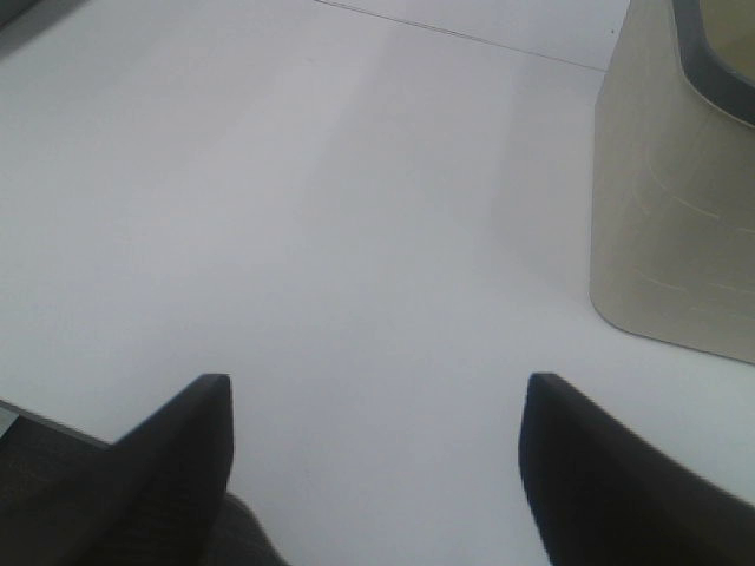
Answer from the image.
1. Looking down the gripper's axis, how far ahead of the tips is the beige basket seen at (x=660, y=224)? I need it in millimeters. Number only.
235
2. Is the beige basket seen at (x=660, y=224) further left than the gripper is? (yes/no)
No.
